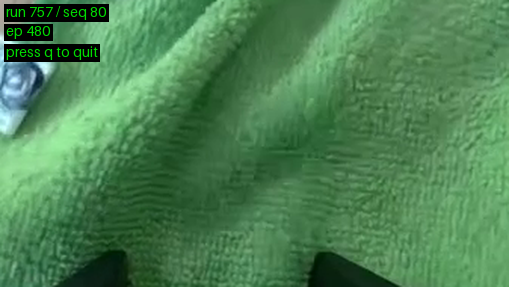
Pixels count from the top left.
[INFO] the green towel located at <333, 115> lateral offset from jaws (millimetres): right by 27
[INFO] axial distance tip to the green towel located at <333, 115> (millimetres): 25
